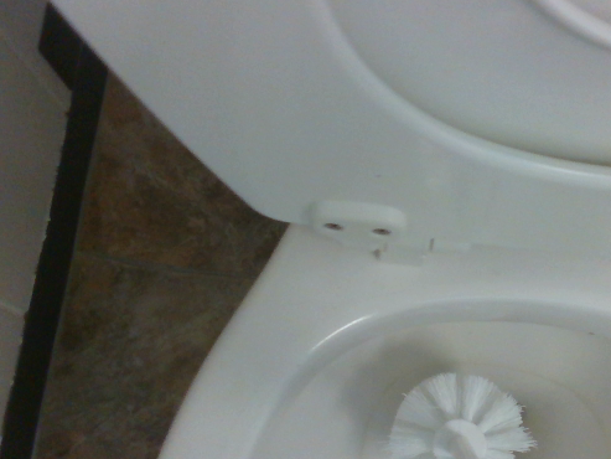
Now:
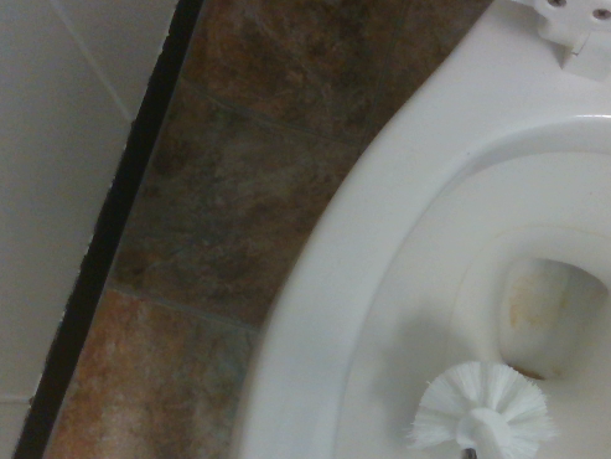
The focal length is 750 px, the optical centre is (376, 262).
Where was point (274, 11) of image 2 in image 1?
[165, 162]
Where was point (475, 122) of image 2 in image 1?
[295, 335]
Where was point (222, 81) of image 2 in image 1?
[123, 241]
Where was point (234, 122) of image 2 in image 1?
[141, 279]
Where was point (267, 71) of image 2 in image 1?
[166, 222]
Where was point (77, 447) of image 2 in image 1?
out of view
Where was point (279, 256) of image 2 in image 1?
hidden
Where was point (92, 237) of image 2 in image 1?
[4, 436]
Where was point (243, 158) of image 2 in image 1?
[155, 314]
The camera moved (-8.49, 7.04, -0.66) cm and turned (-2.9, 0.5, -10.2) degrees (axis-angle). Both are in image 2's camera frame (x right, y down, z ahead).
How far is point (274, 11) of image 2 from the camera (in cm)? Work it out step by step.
Match in image 1: (165, 162)
Lens distortion: small
With the camera's turn undone = (165, 162) rotated by (2.9, -0.5, 10.2) degrees = (181, 86)
Parallax in x = 181 - 274 = -93 px
Pixels from centre = 181 - 376 = -195 px
Depth = (focal length × move right - pixels from centre × move ahead) / parallax = (750 × (-8.49) - (-195) × (-0.66)) / (-93) = (-6367.5 - 128.7) / (-93) = -6496.2 / (-93) = 69.9 cm
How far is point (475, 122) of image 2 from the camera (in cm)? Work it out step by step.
Match in image 1: (295, 335)
Lens distortion: small
With the camera's turn undone = (295, 335) rotated by (2.9, -0.5, 10.2) degrees = (280, 281)
Parallax in x = 280 - 475 = -195 px
Pixels from centre = 280 - 376 = -96 px
Depth = (focal length × move right - pixels from centre × move ahead) / parallax = (750 × (-8.49) - (-96) × (-0.66)) / (-195) = (-6367.5 - 63.36) / (-195) = -6430.86 / (-195) = 33.0 cm
